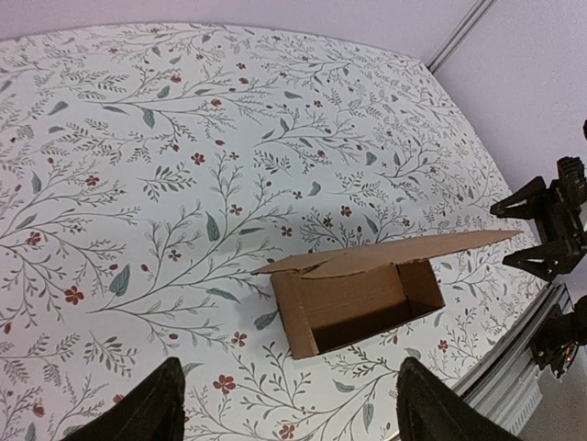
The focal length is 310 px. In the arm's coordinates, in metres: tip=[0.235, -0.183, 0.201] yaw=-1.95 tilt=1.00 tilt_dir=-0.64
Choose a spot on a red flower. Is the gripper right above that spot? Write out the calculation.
Red flower: pixel (225, 383)
Where the gripper would land: (208, 375)
Error right in the picture ~ 0.015 m
Error up in the picture ~ -0.007 m
Picture right, in the arm's axes = (cos(yaw), sin(yaw)) = (cos(-1.95), sin(-1.95)) = (-0.370, -0.929)
Picture up, in the arm's axes = (-sin(yaw), cos(yaw)) = (0.929, -0.370)
Move = error right * picture right + error up * picture up = 0.015 * (-0.370, -0.929) + (-0.007) * (0.929, -0.370) = (-0.012, -0.011) m
Goal = tip + move = (0.235, -0.183) + (-0.012, -0.011) = (0.223, -0.194) m
Distance to move = sqrt((-0.012)**2 + (-0.011)**2) = 0.016 m
Lined up (within 0.02 m)? 0.016 < 0.02, so yes
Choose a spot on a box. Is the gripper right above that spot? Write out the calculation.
Box: pixel (341, 298)
Where the gripper would land: (208, 375)
Error right in the picture ~ 0.140 m
Error up in the picture ~ 0.089 m
Picture right, in the arm's axes = (cos(yaw), sin(yaw)) = (cos(-1.95), sin(-1.95)) = (-0.370, -0.929)
Picture up, in the arm's axes = (-sin(yaw), cos(yaw)) = (0.929, -0.370)
Move = error right * picture right + error up * picture up = 0.140 * (-0.370, -0.929) + 0.089 * (0.929, -0.370) = (0.031, -0.163) m
Goal = tip + move = (0.235, -0.183) + (0.031, -0.163) = (0.266, -0.346) m
Distance to move = sqrt(0.031**2 + (-0.163)**2) = 0.166 m
Lined up (within 0.02 m)? 0.166 >= 0.02, so no
